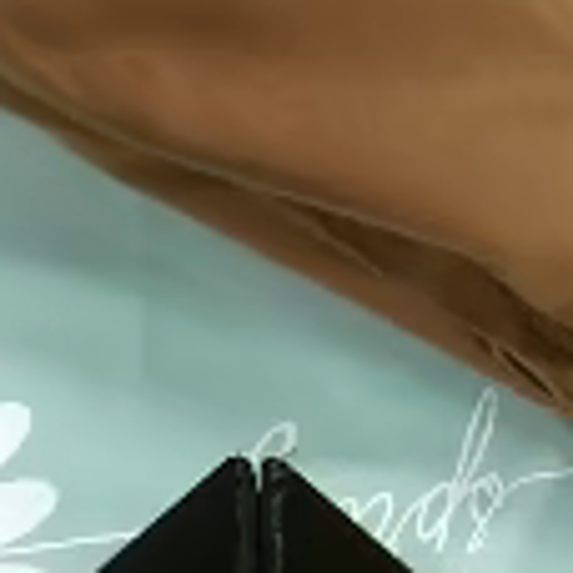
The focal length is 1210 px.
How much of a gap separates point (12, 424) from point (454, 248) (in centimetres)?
11.0

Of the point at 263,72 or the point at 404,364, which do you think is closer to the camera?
the point at 263,72

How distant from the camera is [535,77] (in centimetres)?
29.2

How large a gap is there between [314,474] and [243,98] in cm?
10.4

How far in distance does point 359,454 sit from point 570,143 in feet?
0.311

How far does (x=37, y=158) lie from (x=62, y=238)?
0.061 feet

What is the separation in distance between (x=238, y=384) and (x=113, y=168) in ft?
0.205

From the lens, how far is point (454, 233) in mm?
281

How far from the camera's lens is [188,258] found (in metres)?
0.286

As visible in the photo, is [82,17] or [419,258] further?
[419,258]

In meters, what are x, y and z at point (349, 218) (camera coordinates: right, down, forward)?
(0.015, -0.016, 0.292)

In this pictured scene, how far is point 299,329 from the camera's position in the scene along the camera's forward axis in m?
0.302

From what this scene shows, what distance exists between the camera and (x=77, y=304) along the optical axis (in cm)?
27.2

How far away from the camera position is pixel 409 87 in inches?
10.73

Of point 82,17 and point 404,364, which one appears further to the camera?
point 404,364

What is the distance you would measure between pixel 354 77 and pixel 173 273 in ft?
0.205

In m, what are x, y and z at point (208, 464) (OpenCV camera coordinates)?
(-0.019, 0.043, 0.291)

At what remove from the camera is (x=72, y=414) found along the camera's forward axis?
27.3 cm

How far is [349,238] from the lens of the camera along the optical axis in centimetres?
29.2

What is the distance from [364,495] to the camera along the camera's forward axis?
314 mm

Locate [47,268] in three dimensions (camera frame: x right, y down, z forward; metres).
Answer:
(-0.053, -0.004, 0.269)
